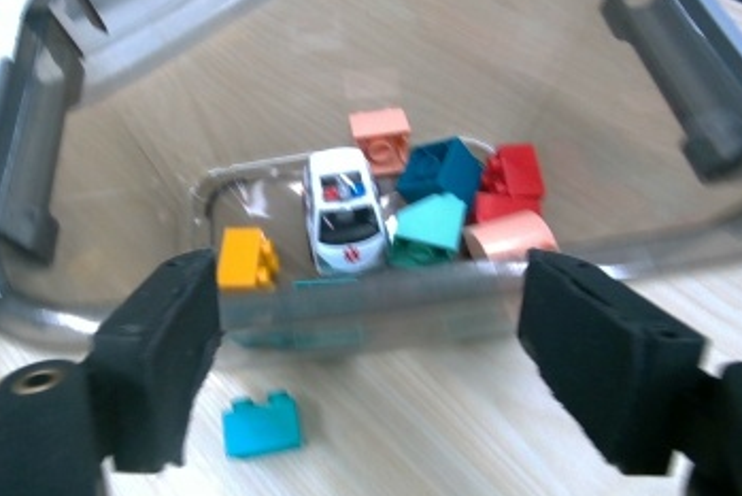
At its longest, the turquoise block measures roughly 1.3 inches.
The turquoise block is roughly 0.8 inches across.
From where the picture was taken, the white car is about 9.0 inches away.
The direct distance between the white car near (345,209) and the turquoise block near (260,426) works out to 4.2 inches.
